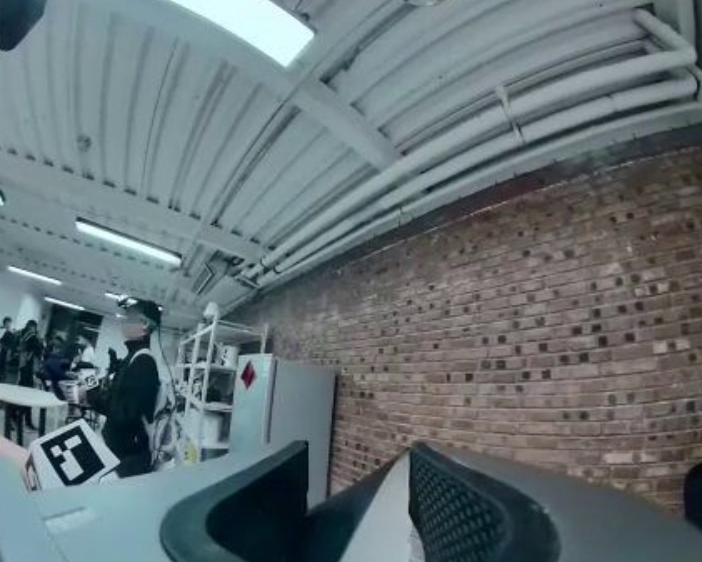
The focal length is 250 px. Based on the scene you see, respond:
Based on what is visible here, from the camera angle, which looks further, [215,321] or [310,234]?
[215,321]

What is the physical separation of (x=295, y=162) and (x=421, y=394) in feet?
6.04

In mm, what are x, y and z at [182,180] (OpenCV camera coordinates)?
(-1491, -936, 1980)

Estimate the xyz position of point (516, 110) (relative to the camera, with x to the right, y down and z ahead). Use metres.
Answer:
(0.736, -0.805, 0.935)

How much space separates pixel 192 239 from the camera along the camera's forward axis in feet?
8.10

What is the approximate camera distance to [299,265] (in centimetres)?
248.2

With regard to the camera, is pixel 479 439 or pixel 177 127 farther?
pixel 177 127

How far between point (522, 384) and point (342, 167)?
6.049 feet

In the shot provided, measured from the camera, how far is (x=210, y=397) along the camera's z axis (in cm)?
263.6

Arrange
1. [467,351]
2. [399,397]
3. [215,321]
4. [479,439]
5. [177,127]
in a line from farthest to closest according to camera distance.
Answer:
[215,321] > [177,127] > [399,397] > [467,351] > [479,439]

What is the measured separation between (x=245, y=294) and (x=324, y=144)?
100.80 inches

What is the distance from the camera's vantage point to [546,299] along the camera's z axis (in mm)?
983

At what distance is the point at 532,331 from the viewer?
97.8 centimetres

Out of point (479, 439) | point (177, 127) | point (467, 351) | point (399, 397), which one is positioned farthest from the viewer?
point (177, 127)

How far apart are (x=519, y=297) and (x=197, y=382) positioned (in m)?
3.51

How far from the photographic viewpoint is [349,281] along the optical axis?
2.09m

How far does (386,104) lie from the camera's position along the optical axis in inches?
54.93

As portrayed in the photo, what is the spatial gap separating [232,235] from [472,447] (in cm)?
296.3

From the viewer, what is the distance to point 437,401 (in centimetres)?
118.1

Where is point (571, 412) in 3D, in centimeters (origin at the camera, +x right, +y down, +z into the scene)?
(90.9, 50.5, 72.6)

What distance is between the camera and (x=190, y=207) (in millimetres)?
2325

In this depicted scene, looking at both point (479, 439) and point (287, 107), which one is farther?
point (287, 107)

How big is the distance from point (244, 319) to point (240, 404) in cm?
241.6
